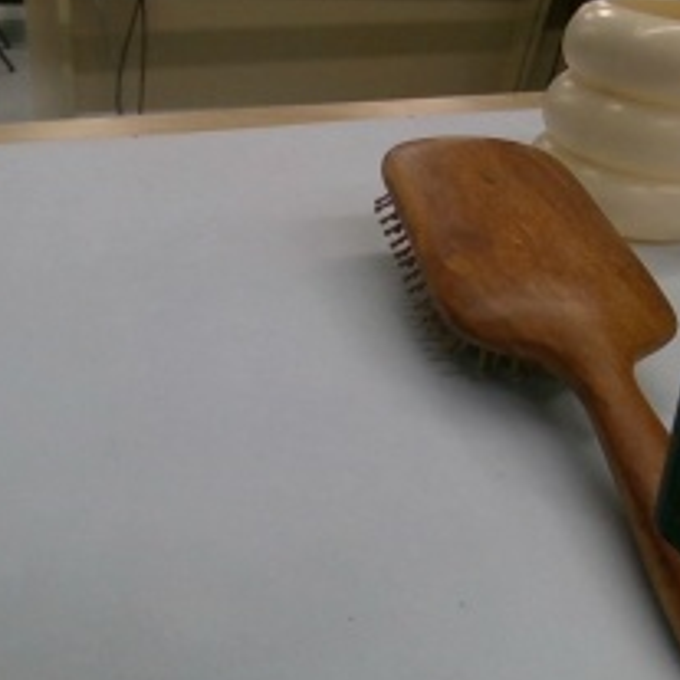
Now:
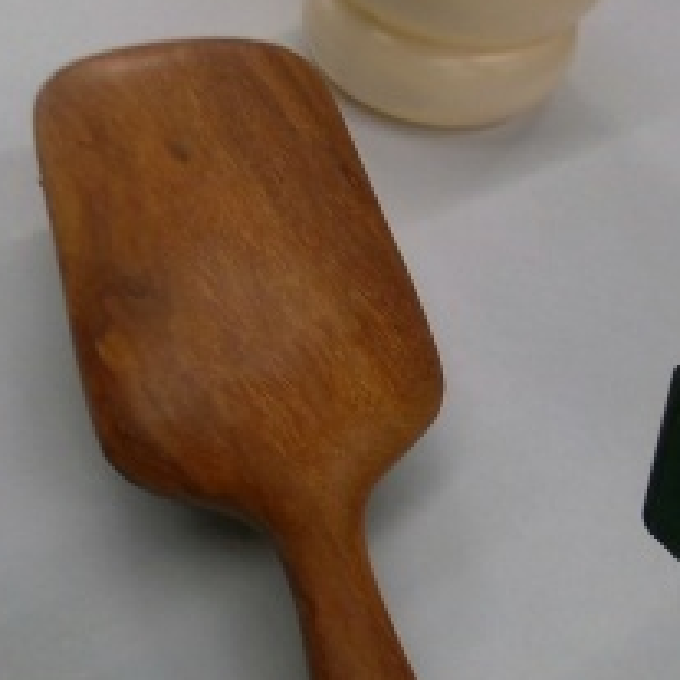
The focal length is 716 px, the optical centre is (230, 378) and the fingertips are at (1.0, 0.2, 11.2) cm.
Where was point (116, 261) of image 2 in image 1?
[454, 224]
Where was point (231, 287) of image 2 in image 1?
[532, 240]
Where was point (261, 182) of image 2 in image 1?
[542, 198]
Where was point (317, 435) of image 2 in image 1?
[600, 314]
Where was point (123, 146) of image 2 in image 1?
[451, 174]
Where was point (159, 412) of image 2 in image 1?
[492, 292]
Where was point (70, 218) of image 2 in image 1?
[418, 206]
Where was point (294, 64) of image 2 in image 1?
[550, 156]
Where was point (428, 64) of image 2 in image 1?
[625, 190]
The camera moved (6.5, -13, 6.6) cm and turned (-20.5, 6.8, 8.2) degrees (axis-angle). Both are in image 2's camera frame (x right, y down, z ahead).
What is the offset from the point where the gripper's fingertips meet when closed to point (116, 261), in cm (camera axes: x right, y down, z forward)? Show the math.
Same point in image 1: (454, 224)
Lens distortion: small
Without the rotation = (454, 224) rotated by (20.5, -6.8, -8.2) degrees = (345, -101)
Disparity in y = -101 - 261 = -362 px
Pixels from centre = -101 - 378 = -479 px
Depth = (focal length * move down - pixels from centre * move ahead) / disparity = (716 * (-13) - (-479) * 6.6) / (-362) = (-9308 - (-3161.4)) / (-362) = -6146.6 / (-362) = 17.0 cm
Right of the camera = (x - centre x) * depth / focal length = (116 - 230) * 17.0 / 716 = -2.7 cm
Down from the camera = (y - centre y) * depth / focal length = (261 - 378) * 17.0 / 716 = -2.8 cm
Offset = (right, down, depth) - fingertips = (-2.7, -2.8, 17.0) - (1.0, 0.2, 11.2) = (-3.7, -3.0, 5.8) cm
Between the fingers? no
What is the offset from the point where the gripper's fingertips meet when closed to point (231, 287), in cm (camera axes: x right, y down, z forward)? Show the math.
Same point in image 1: (532, 240)
Lens distortion: small
Without the rotation = (532, 240) rotated by (20.5, -6.8, -8.2) degrees = (430, -89)
Disparity in y = -89 - 287 = -376 px
Pixels from centre = -89 - 378 = -467 px
Depth = (focal length * move down - pixels from centre * move ahead) / disparity = (716 * (-13) - (-467) * 6.6) / (-376) = (-9308 - (-3082.2)) / (-376) = -6225.8 / (-376) = 16.6 cm
Right of the camera = (x - centre x) * depth / focal length = (231 - 230) * 16.6 / 716 = 0.0 cm
Down from the camera = (y - centre y) * depth / focal length = (287 - 378) * 16.6 / 716 = -2.1 cm
Offset = (right, down, depth) - fingertips = (0.0, -2.1, 16.6) - (1.0, 0.2, 11.2) = (-1.0, -2.3, 5.4) cm
Between the fingers? no
